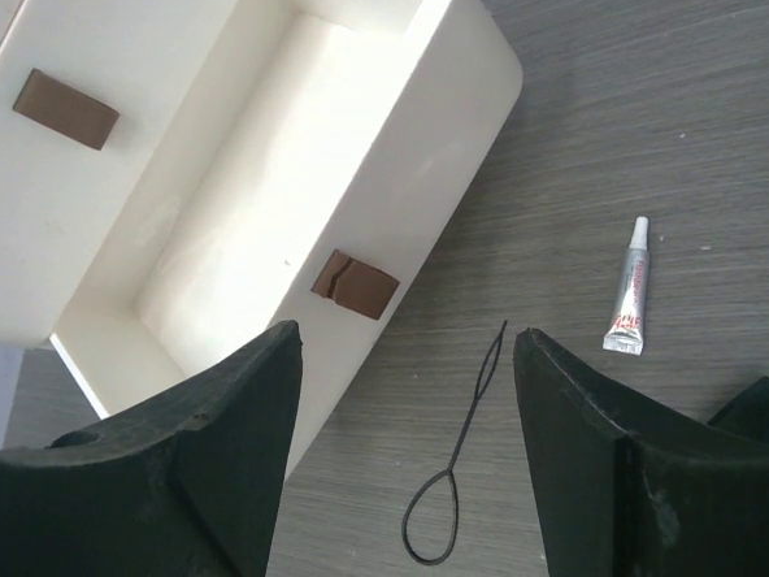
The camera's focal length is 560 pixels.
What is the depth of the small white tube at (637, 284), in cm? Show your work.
Real size ≈ 5.8 cm
Edges: (620, 352), (648, 244)
Apparent size = √((648 - 620)² + (352 - 244)²) = 112 px
Depth = focal length · real size / apparent size = 560 · 5.8 / 112 = 29.0 cm
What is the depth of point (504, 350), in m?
0.32
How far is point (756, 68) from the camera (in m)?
0.29
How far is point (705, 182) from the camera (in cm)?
28.8
